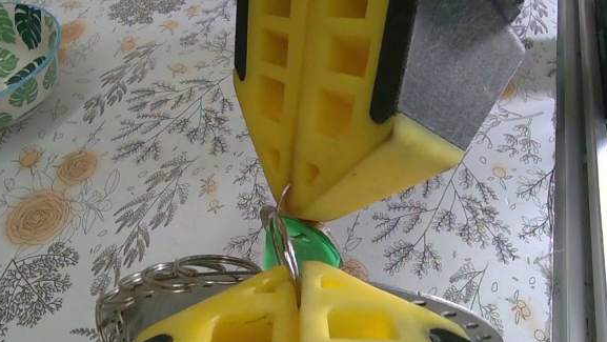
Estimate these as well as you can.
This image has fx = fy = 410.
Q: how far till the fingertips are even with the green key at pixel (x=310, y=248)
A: 0.8 centimetres
